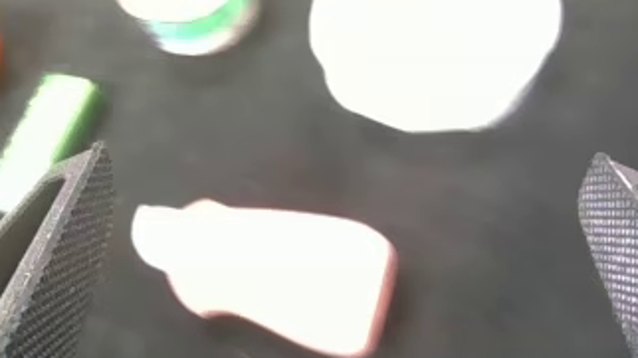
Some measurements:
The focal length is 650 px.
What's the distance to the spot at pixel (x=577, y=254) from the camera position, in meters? 0.272 m
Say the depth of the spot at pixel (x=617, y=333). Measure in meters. 0.256 m
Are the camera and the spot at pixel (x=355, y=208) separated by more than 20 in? Nope
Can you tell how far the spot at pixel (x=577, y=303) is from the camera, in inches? 10.4 in
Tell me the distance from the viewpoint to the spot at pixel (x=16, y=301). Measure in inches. 3.6 in
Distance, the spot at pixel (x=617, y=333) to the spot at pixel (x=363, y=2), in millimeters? 184 mm
